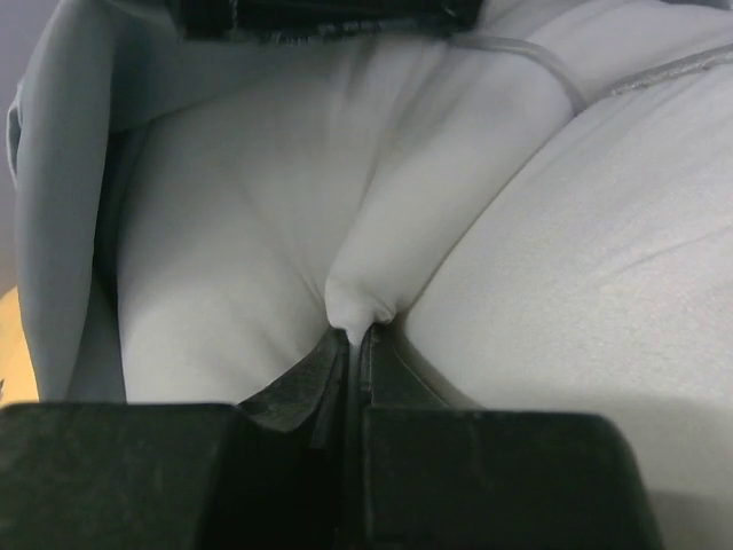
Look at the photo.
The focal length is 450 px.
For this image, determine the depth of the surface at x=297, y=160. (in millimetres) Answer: 154 millimeters
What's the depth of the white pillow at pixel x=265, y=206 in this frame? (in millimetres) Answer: 155 millimeters
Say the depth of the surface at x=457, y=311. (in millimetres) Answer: 118 millimeters
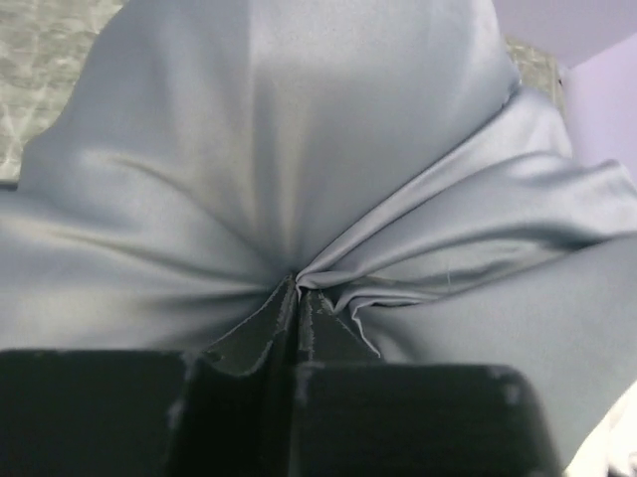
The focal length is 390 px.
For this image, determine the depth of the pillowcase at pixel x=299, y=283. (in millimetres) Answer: 133 millimeters
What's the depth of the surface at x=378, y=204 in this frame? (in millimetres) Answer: 142 millimeters
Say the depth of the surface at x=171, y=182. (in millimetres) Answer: 126 millimeters
